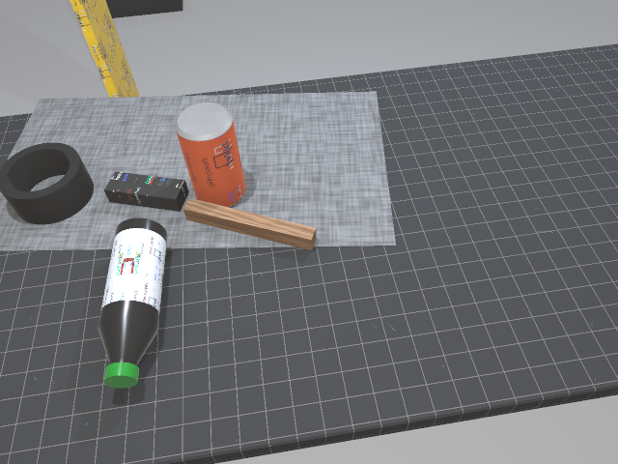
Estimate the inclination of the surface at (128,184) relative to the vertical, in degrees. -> 90°
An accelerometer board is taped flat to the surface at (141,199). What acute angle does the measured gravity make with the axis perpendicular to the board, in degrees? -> 89°
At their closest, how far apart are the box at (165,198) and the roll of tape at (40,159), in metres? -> 0.029 m
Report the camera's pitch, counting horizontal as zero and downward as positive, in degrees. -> 52°
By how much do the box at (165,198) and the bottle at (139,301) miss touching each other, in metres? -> 0.055 m
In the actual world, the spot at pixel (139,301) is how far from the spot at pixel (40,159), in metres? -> 0.296 m
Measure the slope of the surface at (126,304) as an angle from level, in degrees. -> 10°
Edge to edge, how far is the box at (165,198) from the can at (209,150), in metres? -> 0.009 m
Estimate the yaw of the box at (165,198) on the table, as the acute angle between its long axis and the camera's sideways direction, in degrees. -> 11°
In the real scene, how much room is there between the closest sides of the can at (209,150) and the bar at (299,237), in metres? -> 0.005 m
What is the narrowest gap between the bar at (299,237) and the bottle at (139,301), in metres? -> 0.043 m
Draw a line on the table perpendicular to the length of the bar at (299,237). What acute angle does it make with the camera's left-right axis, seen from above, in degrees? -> 70°
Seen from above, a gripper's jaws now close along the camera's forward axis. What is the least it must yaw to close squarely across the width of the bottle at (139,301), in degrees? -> 85°
